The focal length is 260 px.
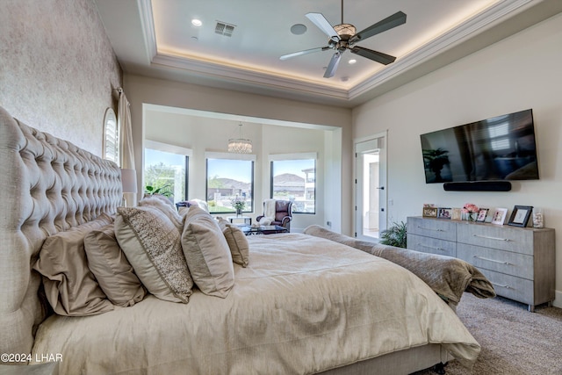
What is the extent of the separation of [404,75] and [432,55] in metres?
0.59

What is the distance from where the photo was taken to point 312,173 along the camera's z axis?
8.05 metres

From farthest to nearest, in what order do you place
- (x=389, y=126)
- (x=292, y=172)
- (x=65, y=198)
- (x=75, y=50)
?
(x=292, y=172) > (x=389, y=126) > (x=75, y=50) > (x=65, y=198)

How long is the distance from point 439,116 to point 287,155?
4596mm

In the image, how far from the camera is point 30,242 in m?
1.07

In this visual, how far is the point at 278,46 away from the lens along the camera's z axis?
13.1ft

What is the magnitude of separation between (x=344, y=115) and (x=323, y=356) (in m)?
5.36

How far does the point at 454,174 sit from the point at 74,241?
4.28 metres

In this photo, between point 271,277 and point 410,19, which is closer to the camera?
point 271,277

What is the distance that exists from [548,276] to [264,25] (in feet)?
14.4

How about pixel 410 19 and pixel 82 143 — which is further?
pixel 410 19

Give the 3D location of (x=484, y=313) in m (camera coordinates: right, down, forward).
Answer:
(2.06, 1.27, 2.64)

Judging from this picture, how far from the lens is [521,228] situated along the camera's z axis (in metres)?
2.78

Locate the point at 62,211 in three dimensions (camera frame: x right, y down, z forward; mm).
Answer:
(-1163, 126, 1386)

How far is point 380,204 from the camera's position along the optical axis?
5195 millimetres

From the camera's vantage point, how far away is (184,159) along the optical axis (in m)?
7.29

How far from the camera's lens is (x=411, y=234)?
4000 mm

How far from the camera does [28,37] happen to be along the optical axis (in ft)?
5.00

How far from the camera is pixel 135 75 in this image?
4.27 metres

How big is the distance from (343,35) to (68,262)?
3012 millimetres

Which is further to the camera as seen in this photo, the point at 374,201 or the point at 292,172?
the point at 292,172

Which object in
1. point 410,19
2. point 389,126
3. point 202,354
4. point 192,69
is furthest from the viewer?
point 389,126

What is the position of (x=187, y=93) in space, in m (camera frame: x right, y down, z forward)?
(-1.65, -1.66, 4.58)
